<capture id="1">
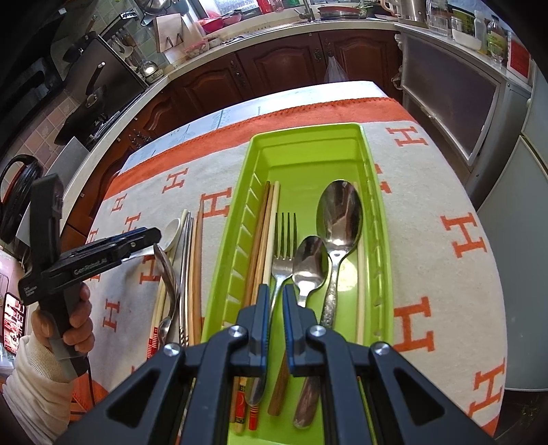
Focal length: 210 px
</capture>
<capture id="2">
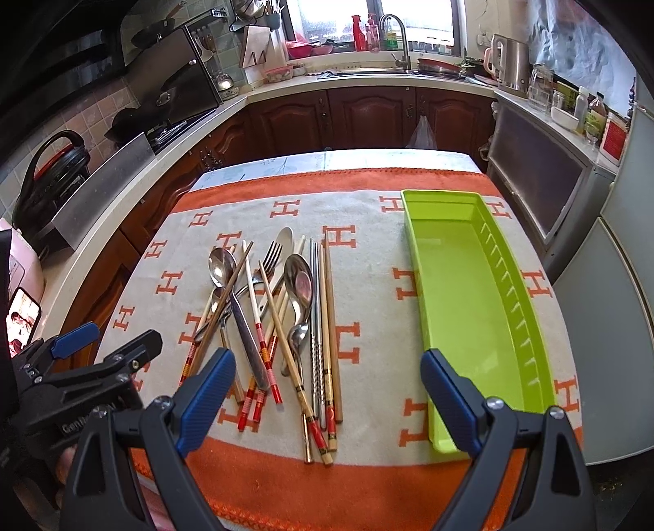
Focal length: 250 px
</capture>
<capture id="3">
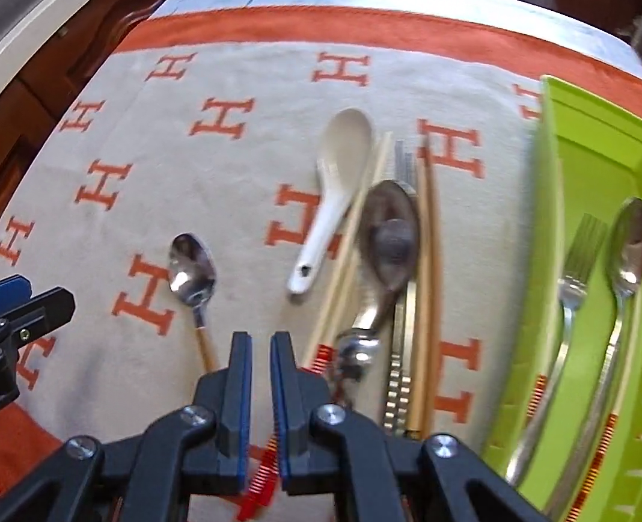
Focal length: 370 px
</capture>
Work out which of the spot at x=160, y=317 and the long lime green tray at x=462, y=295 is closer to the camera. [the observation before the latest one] The nearer one is the long lime green tray at x=462, y=295.
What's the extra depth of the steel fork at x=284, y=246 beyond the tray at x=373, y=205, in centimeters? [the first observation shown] Roughly 3.9 cm farther from the camera.
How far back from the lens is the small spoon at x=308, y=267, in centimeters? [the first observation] 15.9 cm.
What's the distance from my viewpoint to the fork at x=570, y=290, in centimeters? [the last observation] Roughly 18.4 cm.
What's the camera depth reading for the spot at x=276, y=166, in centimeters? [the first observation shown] That's 23.9 cm.
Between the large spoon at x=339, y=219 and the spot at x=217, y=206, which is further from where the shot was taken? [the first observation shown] Farther: the spot at x=217, y=206
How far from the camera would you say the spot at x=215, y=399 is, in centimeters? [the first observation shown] I'd say 4.5 cm.
